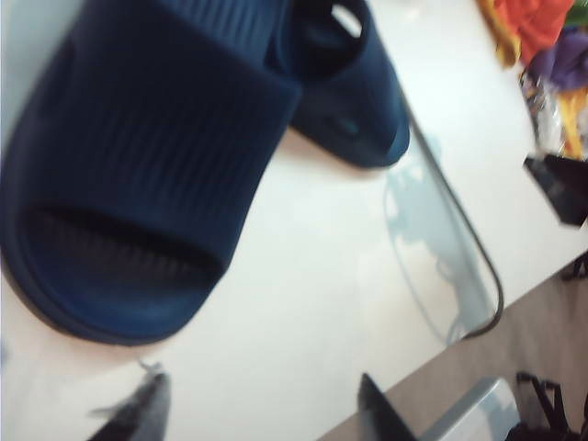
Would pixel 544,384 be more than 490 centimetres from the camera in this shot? No
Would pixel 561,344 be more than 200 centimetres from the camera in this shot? Yes
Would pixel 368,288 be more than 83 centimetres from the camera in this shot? No
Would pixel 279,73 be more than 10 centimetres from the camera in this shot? Yes
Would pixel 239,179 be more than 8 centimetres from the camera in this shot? Yes
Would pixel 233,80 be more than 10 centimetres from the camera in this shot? Yes
